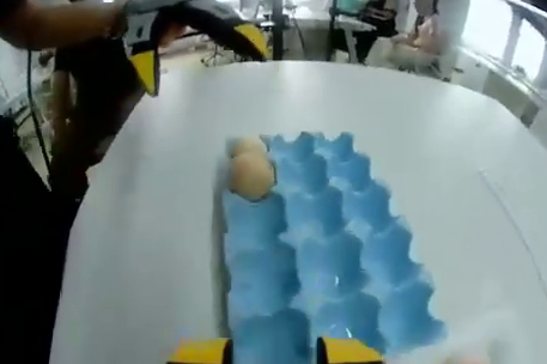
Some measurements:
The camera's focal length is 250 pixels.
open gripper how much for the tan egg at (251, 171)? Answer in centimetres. 3.7cm.
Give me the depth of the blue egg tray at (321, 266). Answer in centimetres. 17.6cm.
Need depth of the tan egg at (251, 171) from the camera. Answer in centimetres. 19.7cm.
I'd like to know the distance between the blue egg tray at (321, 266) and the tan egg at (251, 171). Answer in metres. 0.090m.
